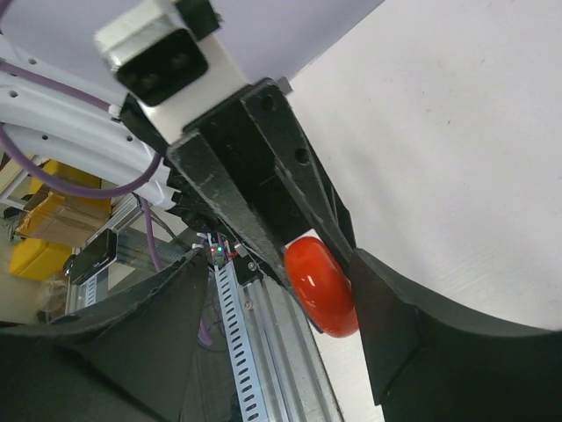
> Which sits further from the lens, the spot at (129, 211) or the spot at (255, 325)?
spot at (129, 211)
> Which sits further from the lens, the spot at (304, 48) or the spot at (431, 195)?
spot at (304, 48)
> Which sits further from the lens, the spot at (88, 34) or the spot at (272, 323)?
spot at (88, 34)
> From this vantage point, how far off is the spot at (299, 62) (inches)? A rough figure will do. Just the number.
28
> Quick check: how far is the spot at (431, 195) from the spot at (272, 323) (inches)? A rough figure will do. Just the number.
10
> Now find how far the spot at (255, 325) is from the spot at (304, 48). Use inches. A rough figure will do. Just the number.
21
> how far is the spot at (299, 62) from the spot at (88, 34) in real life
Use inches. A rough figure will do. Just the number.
15
